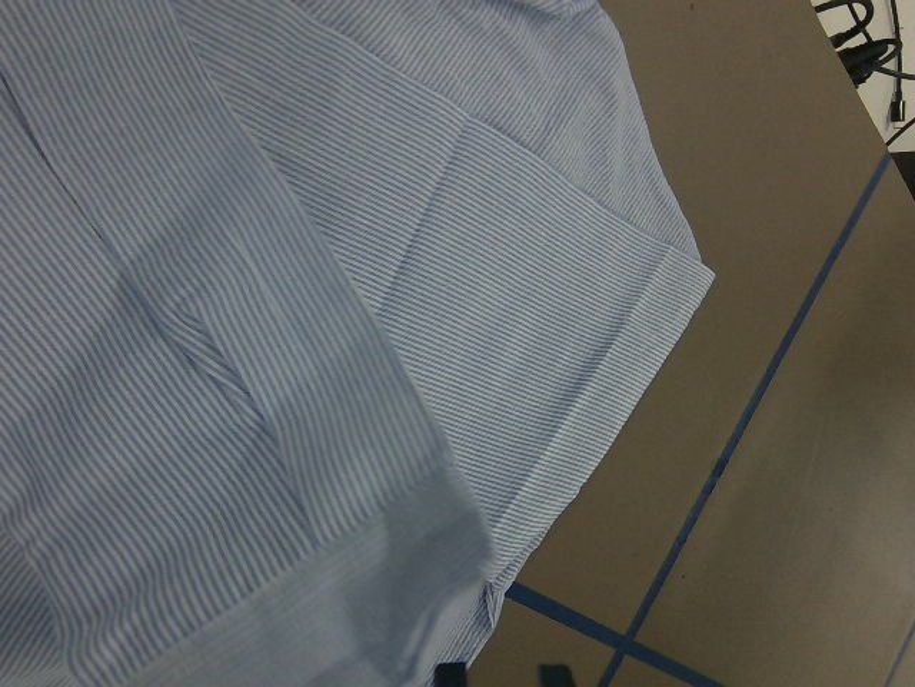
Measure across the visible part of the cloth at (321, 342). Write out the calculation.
Real size ~ 32.3 cm
Edges: (13, 342), (675, 342)
Apparent size = 675 - 13 = 662 px
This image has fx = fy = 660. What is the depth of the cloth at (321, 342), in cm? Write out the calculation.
Depth = focal length * real size / apparent size = 660 * 32.3 / 662 = 32.2 cm
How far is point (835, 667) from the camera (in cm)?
58.8
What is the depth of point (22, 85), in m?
0.213
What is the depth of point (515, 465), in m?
0.348
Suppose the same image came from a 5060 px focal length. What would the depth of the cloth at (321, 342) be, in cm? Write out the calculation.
Depth = focal length * real size / apparent size = 5060 * 32.3 / 662 = 246.9 cm
